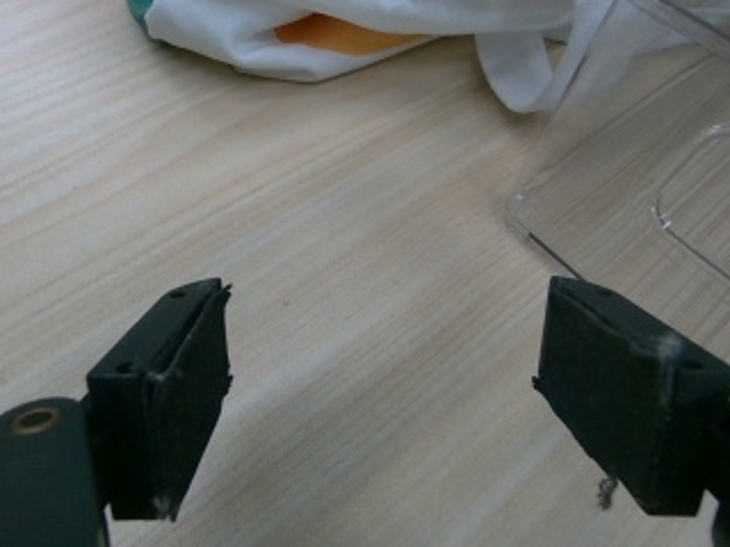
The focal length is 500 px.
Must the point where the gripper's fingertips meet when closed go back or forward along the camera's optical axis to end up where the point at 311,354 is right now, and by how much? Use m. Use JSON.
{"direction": "forward", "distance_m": 0.022}

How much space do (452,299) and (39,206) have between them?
13.0cm

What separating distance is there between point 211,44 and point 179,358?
0.139 meters

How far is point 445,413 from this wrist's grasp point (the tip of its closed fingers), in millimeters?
38

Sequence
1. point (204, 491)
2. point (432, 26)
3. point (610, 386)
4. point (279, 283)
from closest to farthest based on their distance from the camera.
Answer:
point (610, 386)
point (204, 491)
point (279, 283)
point (432, 26)

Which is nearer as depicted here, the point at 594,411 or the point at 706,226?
the point at 594,411

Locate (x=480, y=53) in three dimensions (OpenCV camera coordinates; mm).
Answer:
(45, -87, 197)

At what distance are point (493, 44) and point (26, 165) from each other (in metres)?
0.176

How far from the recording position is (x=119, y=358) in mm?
68

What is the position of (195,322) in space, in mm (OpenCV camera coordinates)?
(-28, 8, 80)

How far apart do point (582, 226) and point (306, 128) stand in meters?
0.102

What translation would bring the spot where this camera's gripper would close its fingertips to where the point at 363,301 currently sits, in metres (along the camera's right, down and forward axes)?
(-0.006, 0.002, 0.032)

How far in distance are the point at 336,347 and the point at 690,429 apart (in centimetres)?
8.7

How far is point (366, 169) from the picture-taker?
171mm

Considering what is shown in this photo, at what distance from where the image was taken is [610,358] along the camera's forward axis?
0.074 m

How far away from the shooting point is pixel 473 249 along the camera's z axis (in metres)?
0.159

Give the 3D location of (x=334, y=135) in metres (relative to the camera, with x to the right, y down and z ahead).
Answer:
(-0.011, -0.050, 0.178)

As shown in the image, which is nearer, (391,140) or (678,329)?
(678,329)

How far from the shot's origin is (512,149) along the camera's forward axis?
0.607 feet

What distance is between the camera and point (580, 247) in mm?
164

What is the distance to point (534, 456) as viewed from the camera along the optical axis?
0.128 metres

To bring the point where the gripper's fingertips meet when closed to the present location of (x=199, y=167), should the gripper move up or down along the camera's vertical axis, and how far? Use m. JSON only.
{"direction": "up", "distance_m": 0.042}

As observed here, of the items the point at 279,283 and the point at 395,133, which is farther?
the point at 395,133

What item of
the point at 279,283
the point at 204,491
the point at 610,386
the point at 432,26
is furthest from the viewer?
the point at 432,26

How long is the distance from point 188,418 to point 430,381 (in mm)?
74

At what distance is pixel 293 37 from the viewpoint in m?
0.180

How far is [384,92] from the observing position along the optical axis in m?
0.193
